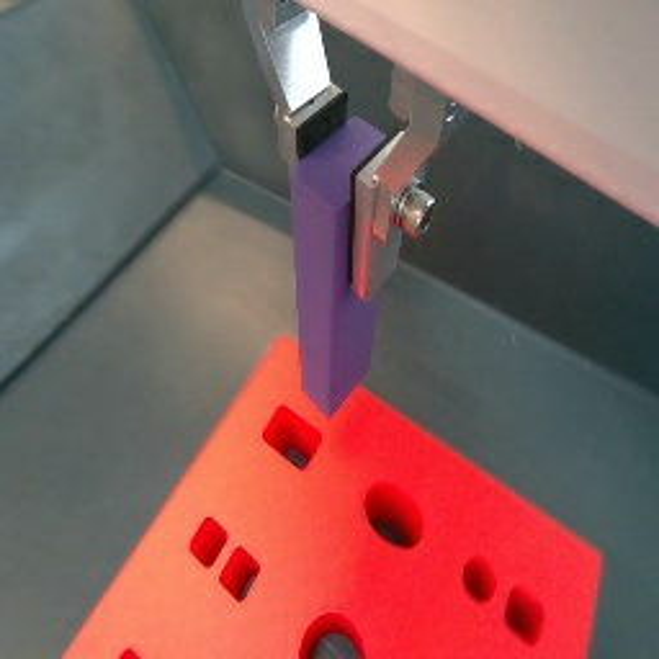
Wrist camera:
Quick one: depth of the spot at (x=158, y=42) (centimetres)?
I'd say 46.2 centimetres.
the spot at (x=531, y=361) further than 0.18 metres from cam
Yes.
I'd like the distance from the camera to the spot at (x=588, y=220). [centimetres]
Its depth is about 30.2 centimetres.
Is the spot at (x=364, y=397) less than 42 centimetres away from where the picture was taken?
Yes.
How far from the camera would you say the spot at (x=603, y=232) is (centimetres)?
29.9 centimetres.
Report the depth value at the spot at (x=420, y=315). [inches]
14.7 inches or so.
